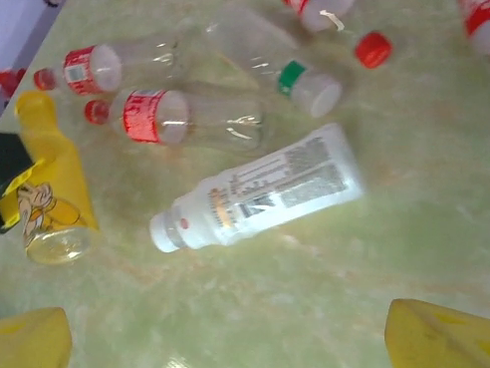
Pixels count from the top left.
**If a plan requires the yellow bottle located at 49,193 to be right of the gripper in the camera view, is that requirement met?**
no

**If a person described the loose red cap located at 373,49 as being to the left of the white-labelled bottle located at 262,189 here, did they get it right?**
no

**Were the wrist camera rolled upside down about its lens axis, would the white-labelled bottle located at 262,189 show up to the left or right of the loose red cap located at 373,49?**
right

